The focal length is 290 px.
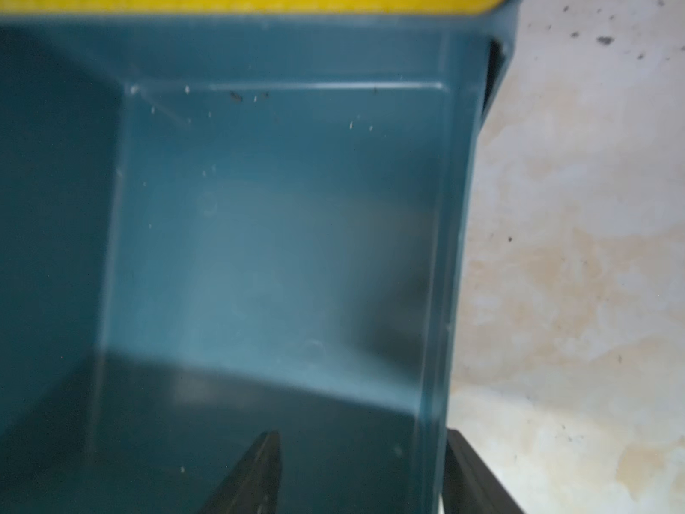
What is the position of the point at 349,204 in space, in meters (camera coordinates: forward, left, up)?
(0.134, -0.004, 0.022)

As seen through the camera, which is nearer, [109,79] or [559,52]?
[559,52]

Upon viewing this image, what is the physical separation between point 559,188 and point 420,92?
2.89 inches

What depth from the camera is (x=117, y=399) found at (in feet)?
0.526

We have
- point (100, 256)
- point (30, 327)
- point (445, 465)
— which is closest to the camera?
point (445, 465)

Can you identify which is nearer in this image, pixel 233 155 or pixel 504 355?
pixel 504 355

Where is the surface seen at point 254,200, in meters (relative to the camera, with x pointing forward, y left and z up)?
(0.146, 0.042, 0.026)

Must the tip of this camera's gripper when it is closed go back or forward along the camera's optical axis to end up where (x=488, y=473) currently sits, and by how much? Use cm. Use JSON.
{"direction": "back", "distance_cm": 2.4}

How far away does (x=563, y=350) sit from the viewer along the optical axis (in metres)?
0.115

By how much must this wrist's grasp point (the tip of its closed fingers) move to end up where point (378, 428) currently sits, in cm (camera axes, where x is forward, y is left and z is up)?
(3.5, -0.9, -1.9)

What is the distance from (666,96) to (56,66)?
0.263 m

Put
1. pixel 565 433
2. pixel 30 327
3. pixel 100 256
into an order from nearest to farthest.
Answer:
pixel 565 433
pixel 30 327
pixel 100 256

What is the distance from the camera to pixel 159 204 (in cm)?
15.8

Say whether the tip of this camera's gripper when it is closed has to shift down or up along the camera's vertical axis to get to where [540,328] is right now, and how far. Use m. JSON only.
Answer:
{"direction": "up", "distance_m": 0.025}

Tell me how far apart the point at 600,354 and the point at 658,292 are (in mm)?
33

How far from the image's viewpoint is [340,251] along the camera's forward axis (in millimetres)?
135

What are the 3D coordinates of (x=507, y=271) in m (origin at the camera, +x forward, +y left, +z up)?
(0.123, -0.074, -0.006)

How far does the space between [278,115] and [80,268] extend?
123mm

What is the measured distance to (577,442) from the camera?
11.1cm

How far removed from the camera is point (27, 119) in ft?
0.436

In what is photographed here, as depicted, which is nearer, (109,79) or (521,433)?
(521,433)

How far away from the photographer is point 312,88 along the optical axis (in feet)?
0.455

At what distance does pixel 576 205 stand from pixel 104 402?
9.92 inches

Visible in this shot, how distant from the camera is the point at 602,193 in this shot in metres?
0.117

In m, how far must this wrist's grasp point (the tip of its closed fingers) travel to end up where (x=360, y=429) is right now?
0.042

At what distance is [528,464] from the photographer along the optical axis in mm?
114

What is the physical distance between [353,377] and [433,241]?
0.226 feet
